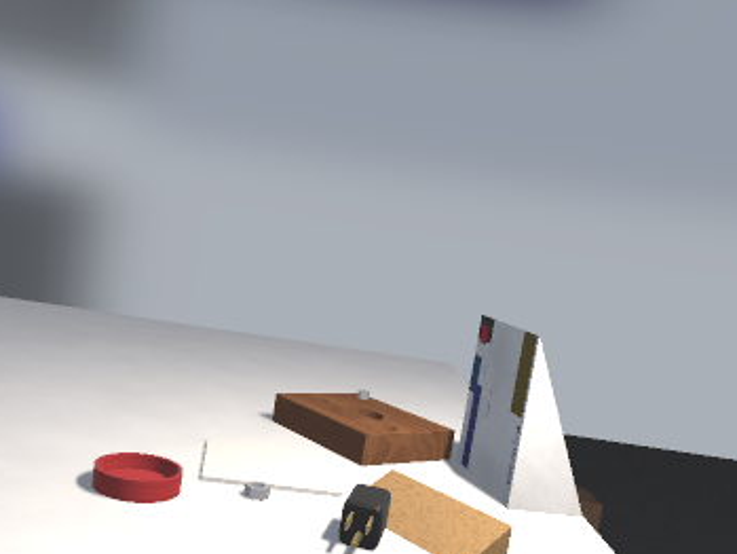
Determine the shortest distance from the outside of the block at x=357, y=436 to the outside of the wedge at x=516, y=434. 0.3 in.
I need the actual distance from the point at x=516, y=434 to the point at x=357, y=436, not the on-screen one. 5.3 in.
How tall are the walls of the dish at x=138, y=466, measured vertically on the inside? 0.5 in.
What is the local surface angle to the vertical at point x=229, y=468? 89°.
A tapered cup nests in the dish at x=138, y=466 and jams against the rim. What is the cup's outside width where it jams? 2.2 in.
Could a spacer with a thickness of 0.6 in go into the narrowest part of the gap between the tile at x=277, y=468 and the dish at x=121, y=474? Yes.
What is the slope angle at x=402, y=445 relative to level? 89°.
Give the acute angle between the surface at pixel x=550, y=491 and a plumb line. 0°.
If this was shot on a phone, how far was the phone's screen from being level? 87°.
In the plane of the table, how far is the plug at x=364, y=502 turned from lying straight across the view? 81°.
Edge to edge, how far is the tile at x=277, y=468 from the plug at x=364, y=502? 2.1 in.
